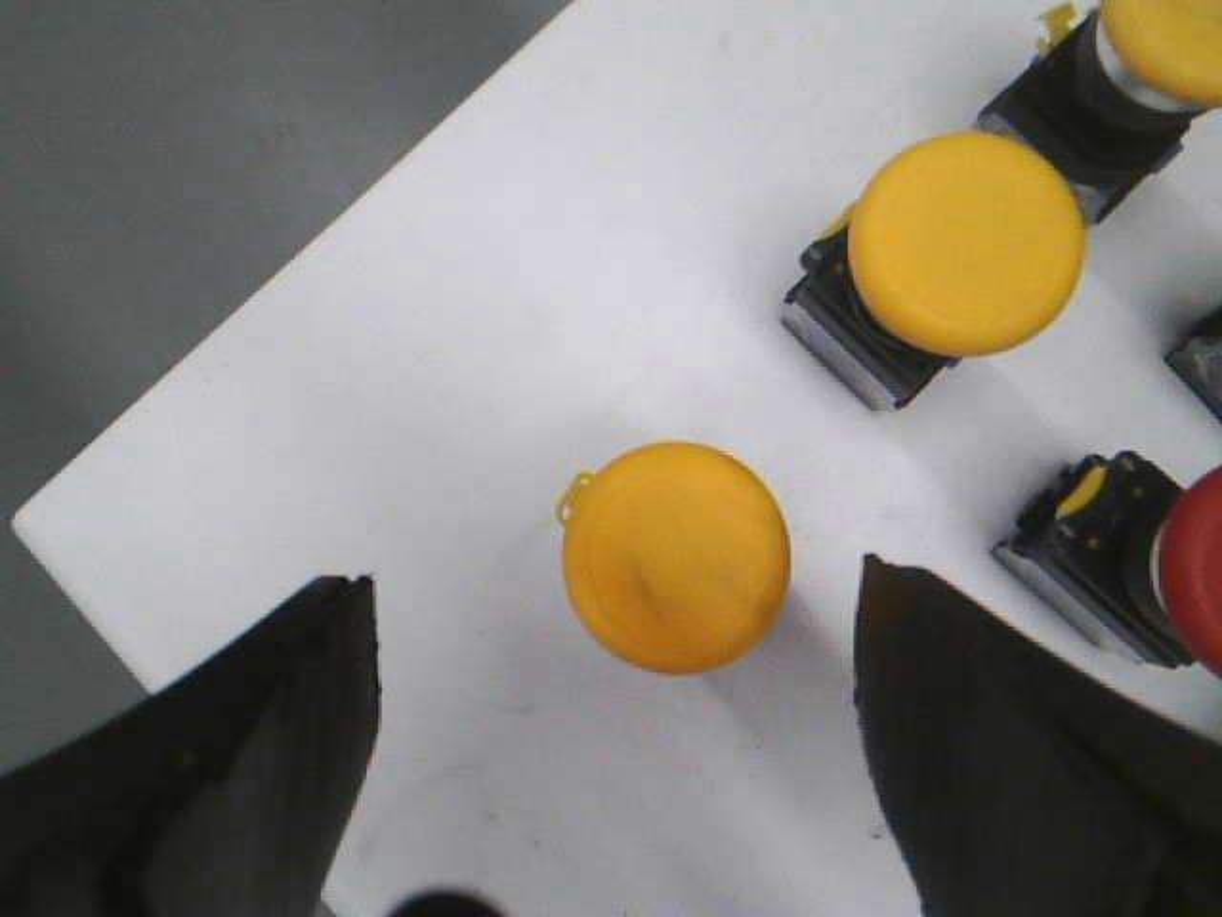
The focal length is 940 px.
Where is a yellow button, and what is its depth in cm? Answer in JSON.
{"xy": [965, 230], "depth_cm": 16.0}
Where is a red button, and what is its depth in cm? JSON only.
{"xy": [1190, 558], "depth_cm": 15.5}
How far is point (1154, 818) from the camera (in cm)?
6.2
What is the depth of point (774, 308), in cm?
23.7
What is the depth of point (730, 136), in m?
0.24
